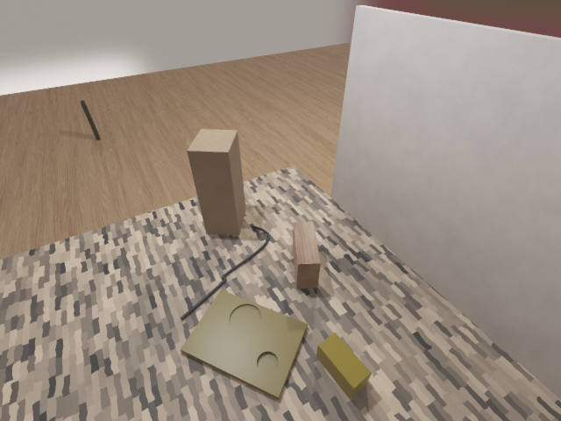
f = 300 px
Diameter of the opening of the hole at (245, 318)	0.054 m
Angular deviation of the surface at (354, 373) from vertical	90°
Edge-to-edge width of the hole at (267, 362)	0.032 m
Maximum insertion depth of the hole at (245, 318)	0.004 m
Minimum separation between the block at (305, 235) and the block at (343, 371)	0.106 m
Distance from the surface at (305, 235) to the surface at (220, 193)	0.185 m
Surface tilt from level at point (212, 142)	0°
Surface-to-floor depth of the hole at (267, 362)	0.006 m
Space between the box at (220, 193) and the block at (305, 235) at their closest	0.121 m
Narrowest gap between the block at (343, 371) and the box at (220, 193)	0.297 m
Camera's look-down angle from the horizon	41°
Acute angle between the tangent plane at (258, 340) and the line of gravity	90°
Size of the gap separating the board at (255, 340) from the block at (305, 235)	0.062 m
